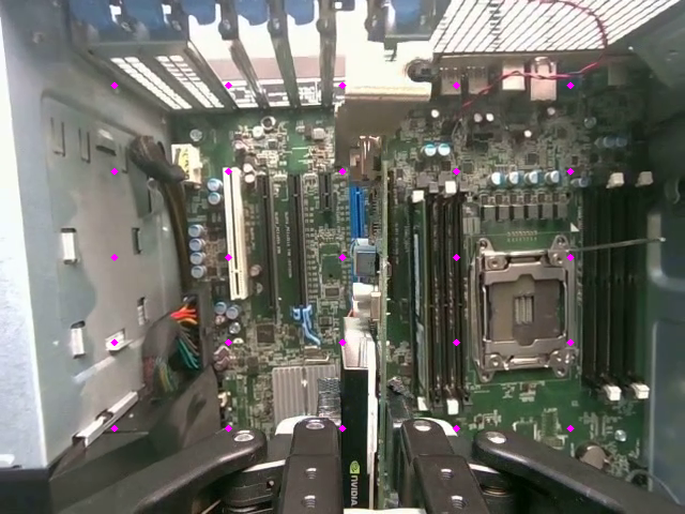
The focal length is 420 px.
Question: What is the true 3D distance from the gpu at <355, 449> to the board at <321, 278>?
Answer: roughly 178 mm

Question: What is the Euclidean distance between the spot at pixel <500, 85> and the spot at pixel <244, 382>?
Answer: roughly 259 mm

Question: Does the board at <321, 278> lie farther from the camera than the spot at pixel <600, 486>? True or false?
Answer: true

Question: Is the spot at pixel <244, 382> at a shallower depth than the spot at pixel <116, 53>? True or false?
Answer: false

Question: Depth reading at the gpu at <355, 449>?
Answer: roughly 119 mm

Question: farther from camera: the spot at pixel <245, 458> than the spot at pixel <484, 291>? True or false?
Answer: false

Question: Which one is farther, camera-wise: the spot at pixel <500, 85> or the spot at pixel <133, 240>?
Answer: the spot at pixel <500, 85>

